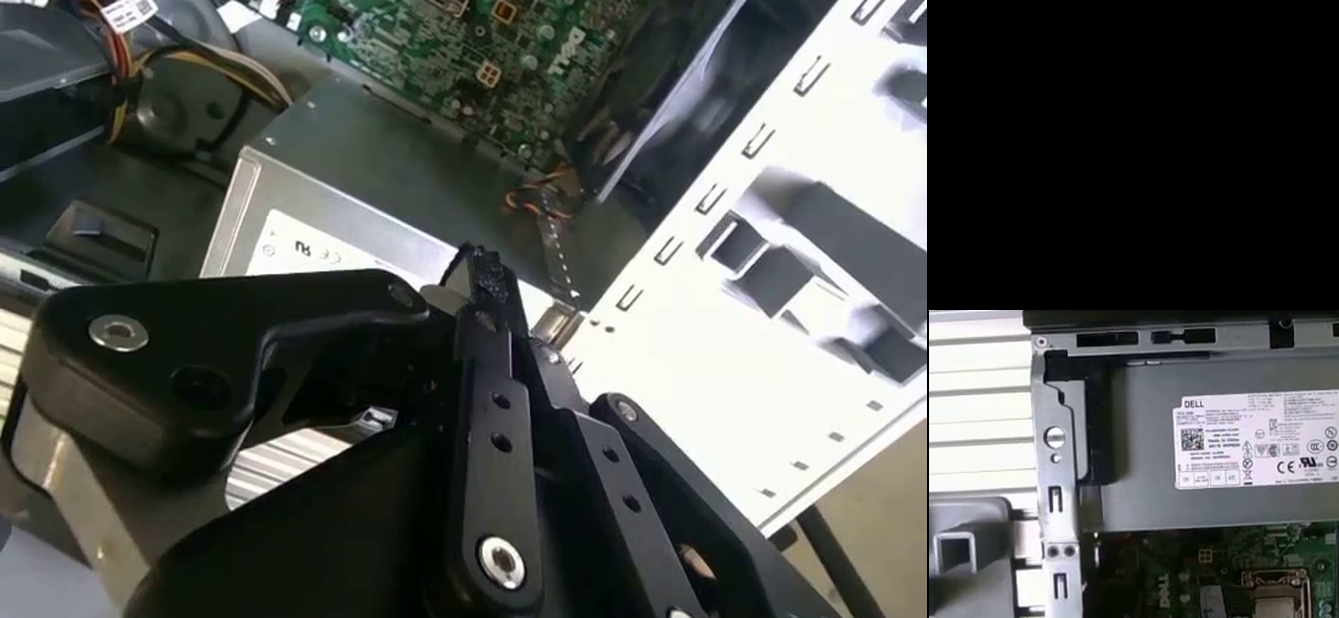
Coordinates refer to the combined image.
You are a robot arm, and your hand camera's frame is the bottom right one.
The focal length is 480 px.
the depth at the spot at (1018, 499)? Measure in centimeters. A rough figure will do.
39
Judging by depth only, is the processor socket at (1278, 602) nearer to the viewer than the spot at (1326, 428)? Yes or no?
no
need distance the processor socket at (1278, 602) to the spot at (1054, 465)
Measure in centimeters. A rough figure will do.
23
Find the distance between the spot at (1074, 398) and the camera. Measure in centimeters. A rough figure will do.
21
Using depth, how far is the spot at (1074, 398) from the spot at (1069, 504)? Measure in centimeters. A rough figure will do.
5
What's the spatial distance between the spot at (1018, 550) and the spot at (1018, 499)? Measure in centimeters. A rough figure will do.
4
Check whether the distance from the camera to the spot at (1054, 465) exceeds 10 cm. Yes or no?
yes
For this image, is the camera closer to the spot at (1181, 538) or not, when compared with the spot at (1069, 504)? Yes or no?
no
